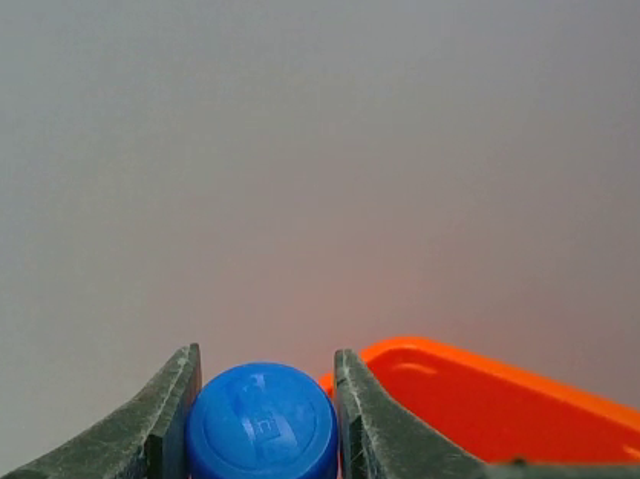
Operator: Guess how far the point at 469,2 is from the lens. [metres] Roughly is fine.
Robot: The point at 469,2 sits about 0.54 metres away.
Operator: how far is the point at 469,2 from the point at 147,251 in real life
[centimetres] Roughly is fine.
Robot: Looks like 37 centimetres.
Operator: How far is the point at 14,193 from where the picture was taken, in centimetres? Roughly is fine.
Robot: 54 centimetres from the camera.
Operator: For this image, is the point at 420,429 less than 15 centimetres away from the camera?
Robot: Yes
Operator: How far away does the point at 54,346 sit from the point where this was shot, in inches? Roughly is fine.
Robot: Depth: 23 inches.
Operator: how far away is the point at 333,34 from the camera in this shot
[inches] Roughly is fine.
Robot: Looks like 21 inches.
